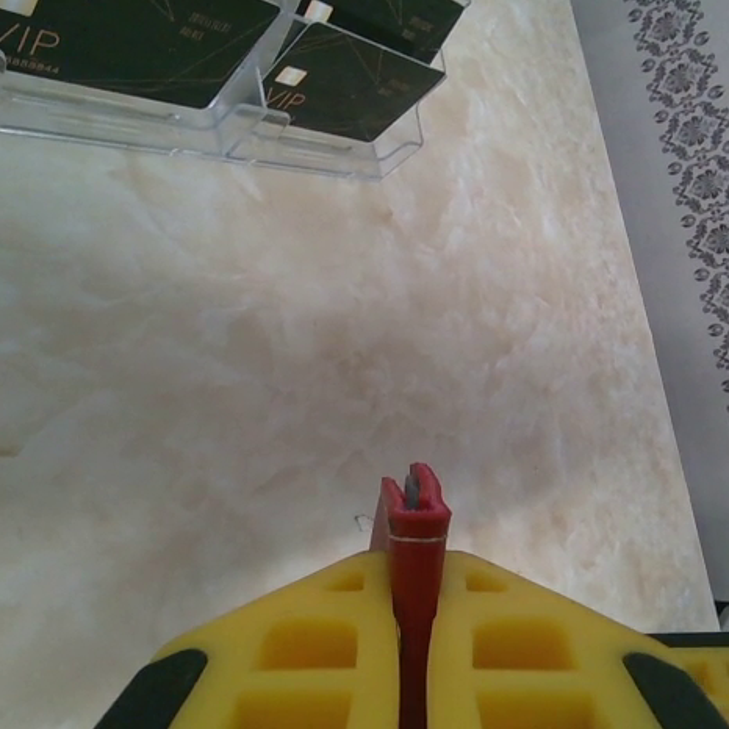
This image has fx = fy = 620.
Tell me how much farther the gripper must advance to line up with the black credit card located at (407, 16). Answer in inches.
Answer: about 8.9 in
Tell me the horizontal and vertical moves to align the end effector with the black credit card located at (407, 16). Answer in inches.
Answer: left by 0.1 in and up by 3.5 in
